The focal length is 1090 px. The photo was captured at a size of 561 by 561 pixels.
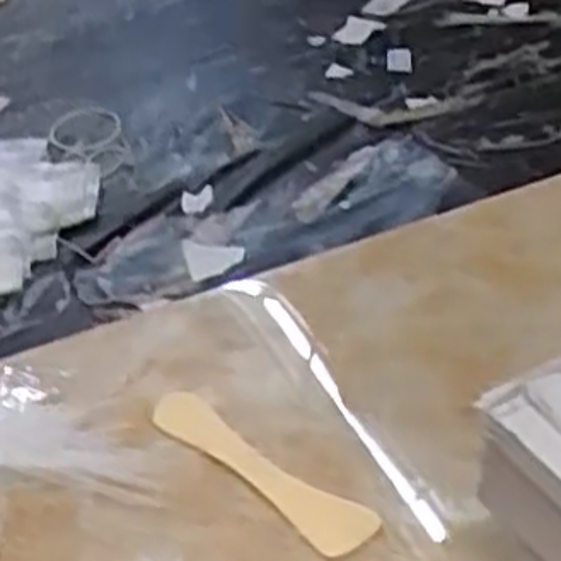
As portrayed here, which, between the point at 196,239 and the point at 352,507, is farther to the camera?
the point at 196,239

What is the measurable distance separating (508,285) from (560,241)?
6.2 cm

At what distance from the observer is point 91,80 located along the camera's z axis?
1087 millimetres

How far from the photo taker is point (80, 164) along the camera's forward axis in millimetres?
883

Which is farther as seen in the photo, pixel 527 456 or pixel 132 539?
pixel 132 539

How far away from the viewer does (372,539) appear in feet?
1.758

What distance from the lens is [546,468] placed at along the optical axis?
433 mm

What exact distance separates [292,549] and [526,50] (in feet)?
2.138

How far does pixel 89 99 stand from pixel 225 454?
22.04 inches

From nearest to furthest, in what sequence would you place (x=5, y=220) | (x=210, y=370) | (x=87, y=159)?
(x=210, y=370), (x=5, y=220), (x=87, y=159)

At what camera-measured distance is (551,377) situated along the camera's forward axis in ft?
1.531

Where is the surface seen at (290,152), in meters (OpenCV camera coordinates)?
(0.009, -0.109, 0.945)

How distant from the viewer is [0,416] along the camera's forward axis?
0.579m

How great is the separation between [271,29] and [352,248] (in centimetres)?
48.8

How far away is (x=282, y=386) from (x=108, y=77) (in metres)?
0.537

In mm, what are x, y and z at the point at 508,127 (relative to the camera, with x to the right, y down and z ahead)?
(180, -120, 878)

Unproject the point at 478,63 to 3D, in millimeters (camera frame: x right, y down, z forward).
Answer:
(183, -200, 1034)

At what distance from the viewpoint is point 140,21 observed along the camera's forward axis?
1139 mm

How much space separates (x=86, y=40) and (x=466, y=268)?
621 millimetres

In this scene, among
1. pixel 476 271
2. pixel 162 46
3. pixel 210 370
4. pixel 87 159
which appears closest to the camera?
pixel 210 370

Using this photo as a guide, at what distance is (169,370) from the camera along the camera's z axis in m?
0.661

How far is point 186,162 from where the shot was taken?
91.4 cm

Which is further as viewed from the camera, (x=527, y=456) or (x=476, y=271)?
(x=476, y=271)
